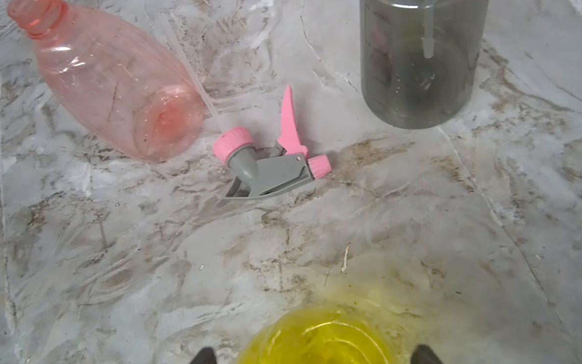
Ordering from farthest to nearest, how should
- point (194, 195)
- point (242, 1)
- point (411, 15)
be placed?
point (242, 1), point (194, 195), point (411, 15)

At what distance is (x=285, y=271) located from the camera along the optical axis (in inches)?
9.44

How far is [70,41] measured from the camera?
8.48 inches

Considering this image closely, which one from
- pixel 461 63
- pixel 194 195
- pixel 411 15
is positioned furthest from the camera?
pixel 194 195

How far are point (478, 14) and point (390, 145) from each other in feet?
0.33

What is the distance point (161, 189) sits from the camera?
0.29 metres

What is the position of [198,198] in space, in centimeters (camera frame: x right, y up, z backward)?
(-7.5, -1.3, -28.2)

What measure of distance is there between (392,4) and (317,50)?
137mm

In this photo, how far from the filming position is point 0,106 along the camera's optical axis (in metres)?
0.40

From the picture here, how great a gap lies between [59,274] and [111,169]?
9.2 cm

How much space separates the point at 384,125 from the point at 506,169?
9.0cm

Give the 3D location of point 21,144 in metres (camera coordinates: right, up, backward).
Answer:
(-0.280, 0.037, -0.368)

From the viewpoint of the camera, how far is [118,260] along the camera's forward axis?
28.4 cm

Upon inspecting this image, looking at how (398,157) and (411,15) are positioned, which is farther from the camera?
(398,157)

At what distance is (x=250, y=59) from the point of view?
1.037 ft

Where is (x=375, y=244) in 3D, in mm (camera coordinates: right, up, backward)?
(59, -40, -227)

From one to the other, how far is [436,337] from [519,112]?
157 mm

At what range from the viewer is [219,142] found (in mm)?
257

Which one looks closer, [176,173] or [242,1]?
[176,173]

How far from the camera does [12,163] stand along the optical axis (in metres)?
0.36

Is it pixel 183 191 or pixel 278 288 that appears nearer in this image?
pixel 278 288

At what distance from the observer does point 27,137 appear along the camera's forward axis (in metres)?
0.37

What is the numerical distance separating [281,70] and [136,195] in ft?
0.54
